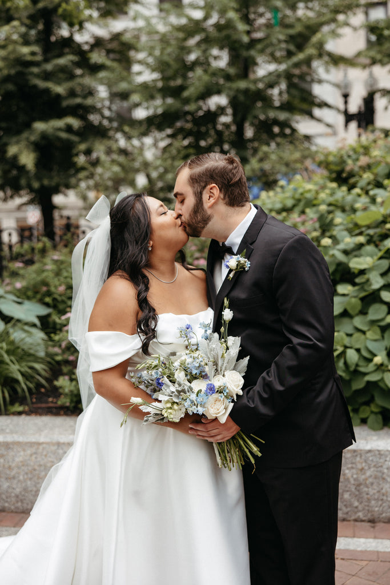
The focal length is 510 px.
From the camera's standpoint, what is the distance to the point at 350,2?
42.3ft

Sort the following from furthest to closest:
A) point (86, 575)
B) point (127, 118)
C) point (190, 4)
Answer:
point (127, 118) > point (190, 4) > point (86, 575)

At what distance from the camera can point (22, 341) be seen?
17.2 ft

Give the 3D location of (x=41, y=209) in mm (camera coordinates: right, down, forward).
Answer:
(-4599, -2480, 15469)

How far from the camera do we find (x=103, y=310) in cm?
261

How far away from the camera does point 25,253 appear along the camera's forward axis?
26.3 feet

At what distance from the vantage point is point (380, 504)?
3639 millimetres

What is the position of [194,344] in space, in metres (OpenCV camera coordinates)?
(0.00, 0.26, 2.58)

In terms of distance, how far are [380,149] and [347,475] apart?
5.11m

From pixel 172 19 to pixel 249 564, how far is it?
13780 millimetres

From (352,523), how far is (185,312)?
207 centimetres

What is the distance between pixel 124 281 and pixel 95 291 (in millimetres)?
358

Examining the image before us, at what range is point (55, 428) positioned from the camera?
4152 mm

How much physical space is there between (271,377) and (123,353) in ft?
2.47

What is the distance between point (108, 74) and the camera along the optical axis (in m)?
13.0

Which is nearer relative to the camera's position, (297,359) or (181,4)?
(297,359)

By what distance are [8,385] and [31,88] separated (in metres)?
11.4

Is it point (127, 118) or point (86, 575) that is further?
point (127, 118)

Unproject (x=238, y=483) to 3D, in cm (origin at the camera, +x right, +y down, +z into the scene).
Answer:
(23, 100, 269)

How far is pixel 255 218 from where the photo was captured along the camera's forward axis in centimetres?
257

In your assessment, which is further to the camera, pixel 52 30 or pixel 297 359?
pixel 52 30

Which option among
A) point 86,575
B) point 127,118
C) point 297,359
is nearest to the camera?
point 297,359

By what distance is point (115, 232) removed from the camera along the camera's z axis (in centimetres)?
295
